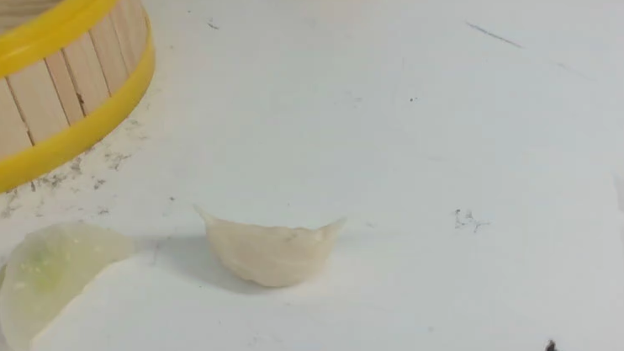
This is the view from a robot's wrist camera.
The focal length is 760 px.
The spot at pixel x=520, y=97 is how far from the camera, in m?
0.380
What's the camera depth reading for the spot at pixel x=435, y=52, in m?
0.421
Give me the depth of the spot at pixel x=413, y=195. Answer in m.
0.330
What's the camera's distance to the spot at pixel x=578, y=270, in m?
0.287
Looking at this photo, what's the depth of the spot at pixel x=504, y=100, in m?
0.379
